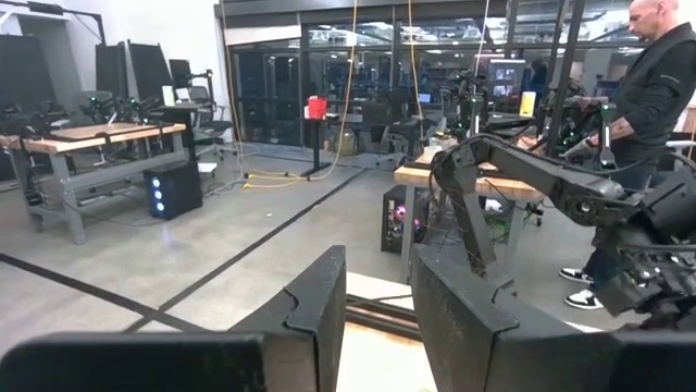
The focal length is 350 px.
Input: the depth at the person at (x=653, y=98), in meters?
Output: 1.753 meters
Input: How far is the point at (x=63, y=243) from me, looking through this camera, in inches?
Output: 127.2 inches
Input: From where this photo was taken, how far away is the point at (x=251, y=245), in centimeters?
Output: 323.5 centimeters
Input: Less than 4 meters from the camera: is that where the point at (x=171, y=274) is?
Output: yes
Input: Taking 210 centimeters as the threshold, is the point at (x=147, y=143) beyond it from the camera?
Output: yes
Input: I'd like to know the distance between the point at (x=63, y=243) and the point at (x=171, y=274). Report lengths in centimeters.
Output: 136.4 centimeters
